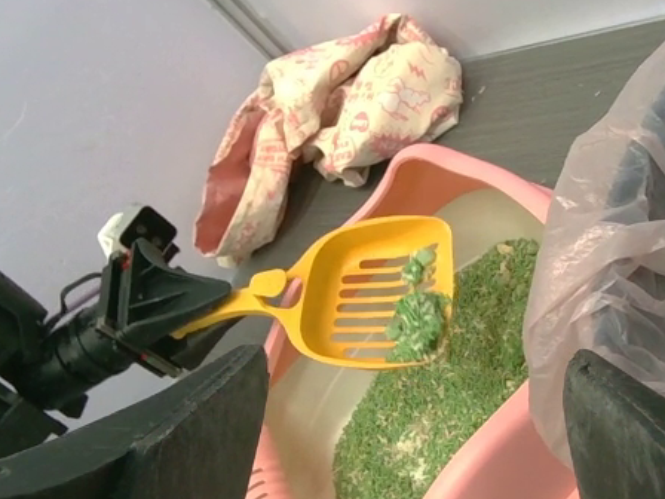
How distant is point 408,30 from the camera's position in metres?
0.768

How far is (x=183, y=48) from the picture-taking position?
92.6 cm

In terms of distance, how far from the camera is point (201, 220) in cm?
82.9

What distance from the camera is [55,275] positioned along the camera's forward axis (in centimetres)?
83.9

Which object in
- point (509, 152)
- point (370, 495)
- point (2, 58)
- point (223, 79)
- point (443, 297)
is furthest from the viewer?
point (223, 79)

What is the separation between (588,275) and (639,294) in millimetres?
13

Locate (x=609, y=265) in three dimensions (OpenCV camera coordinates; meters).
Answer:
(0.068, 0.004, 0.149)

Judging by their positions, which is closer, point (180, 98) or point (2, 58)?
point (2, 58)

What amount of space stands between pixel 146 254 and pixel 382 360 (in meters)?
0.222

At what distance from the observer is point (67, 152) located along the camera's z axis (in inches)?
33.24

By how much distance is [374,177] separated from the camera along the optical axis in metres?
0.773

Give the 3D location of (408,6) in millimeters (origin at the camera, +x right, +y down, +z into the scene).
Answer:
(96, -295, 790)

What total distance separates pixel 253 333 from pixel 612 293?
65.4 cm

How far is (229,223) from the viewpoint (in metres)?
0.798

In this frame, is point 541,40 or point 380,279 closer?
point 380,279

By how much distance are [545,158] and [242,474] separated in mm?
526

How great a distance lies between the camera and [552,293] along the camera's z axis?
15.6cm

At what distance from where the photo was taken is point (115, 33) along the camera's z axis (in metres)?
0.874

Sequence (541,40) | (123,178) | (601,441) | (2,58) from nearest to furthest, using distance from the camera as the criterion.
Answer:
(601,441) → (541,40) → (2,58) → (123,178)

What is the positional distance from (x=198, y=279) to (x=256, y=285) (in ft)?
0.209

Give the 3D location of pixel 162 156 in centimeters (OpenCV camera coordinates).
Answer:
(-22.4, -12.3, 91.3)

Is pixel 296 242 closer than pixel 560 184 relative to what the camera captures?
No

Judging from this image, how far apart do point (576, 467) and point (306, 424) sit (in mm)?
443
